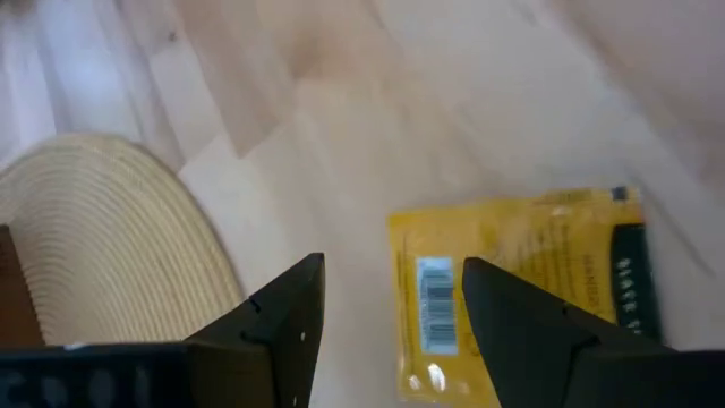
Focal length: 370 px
Tell me: the surface at (x=466, y=111) or the surface at (x=318, y=266), which is nearer the camera?
the surface at (x=318, y=266)
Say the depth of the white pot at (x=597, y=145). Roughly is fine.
I don't see a white pot.
Give an estimate of the distance between the surface at (x=159, y=270) and the surface at (x=485, y=30). Roughly is fine.
0.19 m
Find the yellow sachet. Give the pixel, then the depth in m.
(x=542, y=252), 0.11 m
